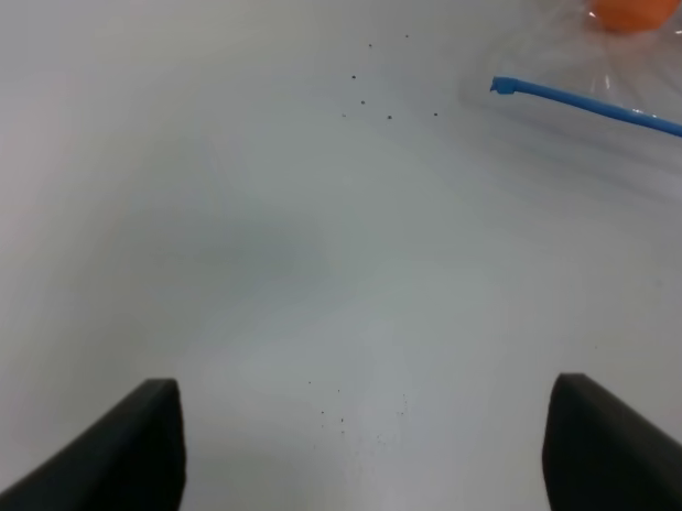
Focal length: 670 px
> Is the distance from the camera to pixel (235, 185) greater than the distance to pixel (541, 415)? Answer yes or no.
Yes
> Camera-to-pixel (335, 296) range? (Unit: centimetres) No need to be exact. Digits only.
40
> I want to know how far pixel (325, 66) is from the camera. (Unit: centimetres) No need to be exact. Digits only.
51
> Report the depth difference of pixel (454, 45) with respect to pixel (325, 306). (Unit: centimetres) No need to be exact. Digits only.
12
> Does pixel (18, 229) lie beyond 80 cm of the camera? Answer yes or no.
No
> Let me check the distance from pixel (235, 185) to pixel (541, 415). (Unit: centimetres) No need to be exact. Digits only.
24
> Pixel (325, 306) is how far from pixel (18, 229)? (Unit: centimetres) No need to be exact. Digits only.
20
